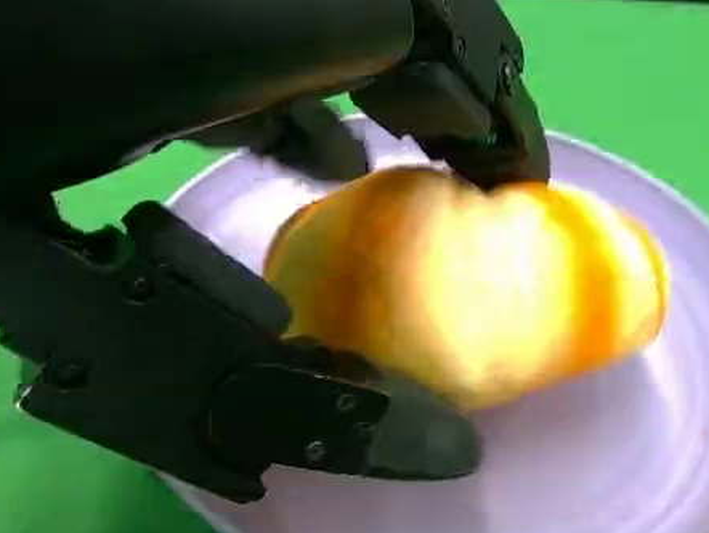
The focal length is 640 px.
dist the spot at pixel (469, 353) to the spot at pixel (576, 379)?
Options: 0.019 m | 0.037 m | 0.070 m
0.070 m
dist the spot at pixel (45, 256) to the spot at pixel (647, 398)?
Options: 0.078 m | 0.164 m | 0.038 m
0.164 m
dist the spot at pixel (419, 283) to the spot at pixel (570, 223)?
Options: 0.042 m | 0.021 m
0.042 m
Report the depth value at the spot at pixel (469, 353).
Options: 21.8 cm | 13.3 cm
13.3 cm
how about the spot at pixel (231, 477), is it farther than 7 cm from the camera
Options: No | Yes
Yes
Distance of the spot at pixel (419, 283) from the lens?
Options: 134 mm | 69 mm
134 mm
